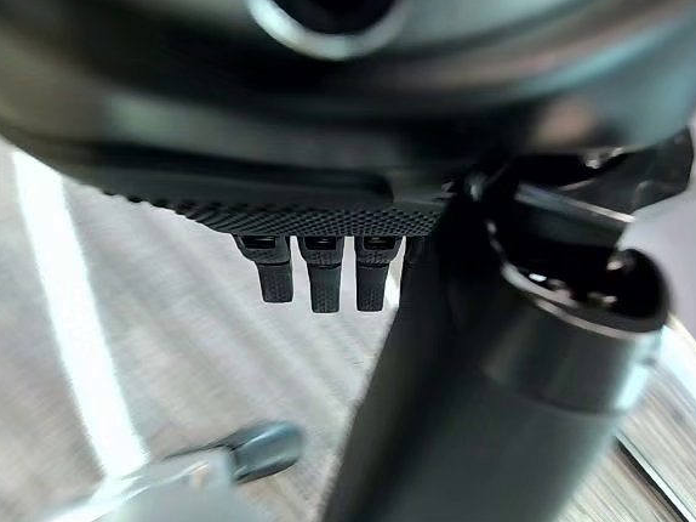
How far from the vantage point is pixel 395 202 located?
7.3 cm

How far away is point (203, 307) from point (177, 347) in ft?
0.227

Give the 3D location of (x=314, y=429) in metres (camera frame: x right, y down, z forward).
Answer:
(-0.052, 0.261, 0.563)

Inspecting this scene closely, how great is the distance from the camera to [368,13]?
0.142 feet

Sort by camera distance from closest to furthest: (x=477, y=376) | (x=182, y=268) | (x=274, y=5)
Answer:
(x=274, y=5), (x=477, y=376), (x=182, y=268)

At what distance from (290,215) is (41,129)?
0.150 feet

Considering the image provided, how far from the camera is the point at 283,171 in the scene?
6.2 cm

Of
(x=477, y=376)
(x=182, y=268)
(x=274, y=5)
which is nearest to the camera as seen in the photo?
(x=274, y=5)

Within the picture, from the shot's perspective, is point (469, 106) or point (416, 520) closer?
point (469, 106)

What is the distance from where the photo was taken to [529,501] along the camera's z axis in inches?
2.85

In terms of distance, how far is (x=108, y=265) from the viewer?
58.3 centimetres

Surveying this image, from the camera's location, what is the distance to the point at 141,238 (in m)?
0.604

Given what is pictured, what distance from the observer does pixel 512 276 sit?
0.062 metres

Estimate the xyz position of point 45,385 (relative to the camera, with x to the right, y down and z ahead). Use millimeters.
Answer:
(-415, 171, 512)

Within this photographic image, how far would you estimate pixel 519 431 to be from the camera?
6.6cm

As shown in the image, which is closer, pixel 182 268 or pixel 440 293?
pixel 440 293

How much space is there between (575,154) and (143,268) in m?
0.641

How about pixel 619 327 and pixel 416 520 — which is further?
pixel 416 520

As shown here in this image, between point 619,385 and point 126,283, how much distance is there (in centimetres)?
64.7

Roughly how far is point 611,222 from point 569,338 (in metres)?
0.023

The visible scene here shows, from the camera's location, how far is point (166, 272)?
1.952 ft

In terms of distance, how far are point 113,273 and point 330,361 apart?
1.194 feet

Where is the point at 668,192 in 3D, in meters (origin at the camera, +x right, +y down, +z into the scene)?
(0.063, -0.013, 0.070)
